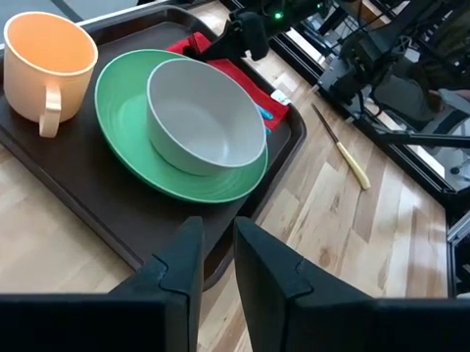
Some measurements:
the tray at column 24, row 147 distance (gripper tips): 0.303 m.
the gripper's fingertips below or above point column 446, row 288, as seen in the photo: Above.
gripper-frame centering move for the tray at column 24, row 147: Left: 0.191 m, then down: 0.028 m.
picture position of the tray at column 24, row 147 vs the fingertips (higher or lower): Higher.
